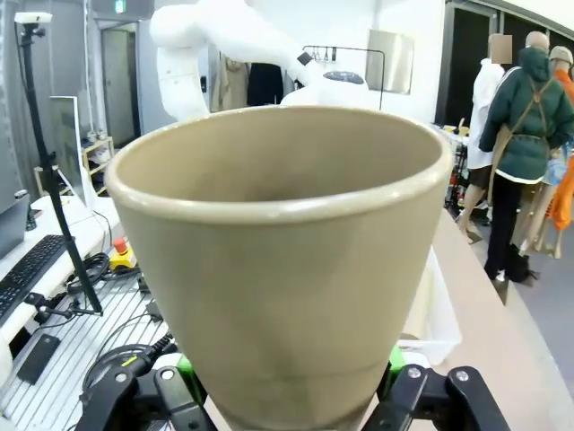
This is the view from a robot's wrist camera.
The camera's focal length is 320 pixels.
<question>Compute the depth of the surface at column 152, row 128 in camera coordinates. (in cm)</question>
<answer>405.4 cm</answer>
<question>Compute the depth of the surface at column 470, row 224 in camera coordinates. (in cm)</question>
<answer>263.6 cm</answer>
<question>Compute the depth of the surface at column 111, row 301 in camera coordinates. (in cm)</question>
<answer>78.3 cm</answer>
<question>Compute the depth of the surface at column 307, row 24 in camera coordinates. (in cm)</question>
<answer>343.0 cm</answer>
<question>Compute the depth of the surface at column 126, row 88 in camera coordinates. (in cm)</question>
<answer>435.2 cm</answer>
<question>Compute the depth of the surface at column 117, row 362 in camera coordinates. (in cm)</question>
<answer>60.1 cm</answer>
